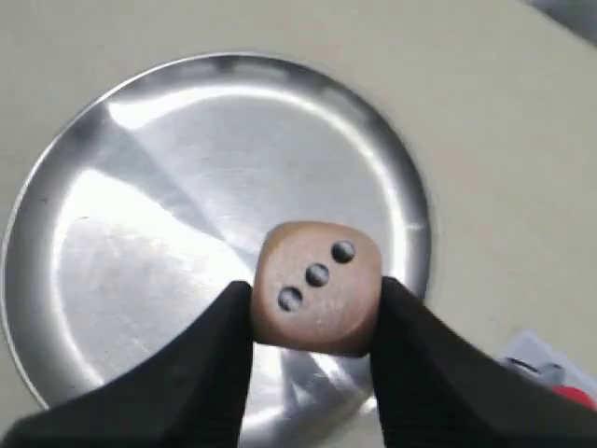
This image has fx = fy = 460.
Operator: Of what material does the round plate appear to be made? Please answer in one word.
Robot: Metal
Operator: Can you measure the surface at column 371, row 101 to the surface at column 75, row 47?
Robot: Roughly 21.2 centimeters
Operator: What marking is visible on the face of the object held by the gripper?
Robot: Three dark dots in a diagonal line
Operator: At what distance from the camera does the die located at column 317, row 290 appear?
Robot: Roughly 10.4 centimeters
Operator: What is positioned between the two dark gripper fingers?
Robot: A brown die
